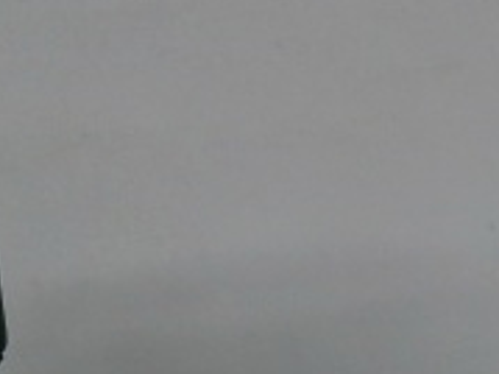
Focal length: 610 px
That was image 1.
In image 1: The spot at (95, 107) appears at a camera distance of 20.7cm.
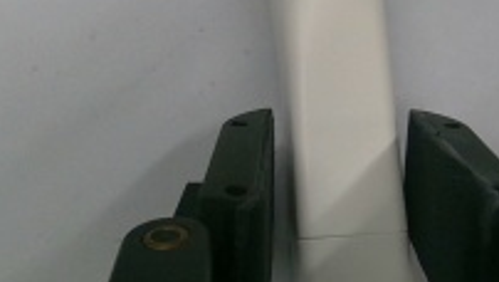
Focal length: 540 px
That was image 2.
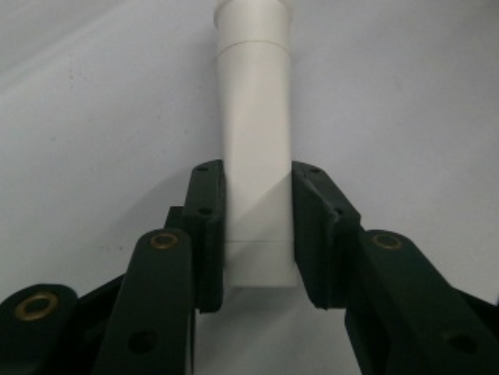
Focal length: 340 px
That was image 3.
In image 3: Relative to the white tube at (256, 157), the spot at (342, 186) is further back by 3.5cm.
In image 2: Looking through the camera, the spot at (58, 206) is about 11.3cm away.
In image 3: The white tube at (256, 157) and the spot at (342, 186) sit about 4.7cm from each other.
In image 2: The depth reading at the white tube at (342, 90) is 8.6cm.
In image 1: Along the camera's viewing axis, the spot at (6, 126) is 19.6cm out.
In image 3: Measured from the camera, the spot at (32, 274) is 10.1cm away.
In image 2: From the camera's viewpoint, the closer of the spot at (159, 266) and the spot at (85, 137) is the spot at (159, 266).
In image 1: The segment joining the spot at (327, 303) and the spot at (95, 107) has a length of 10.2cm.
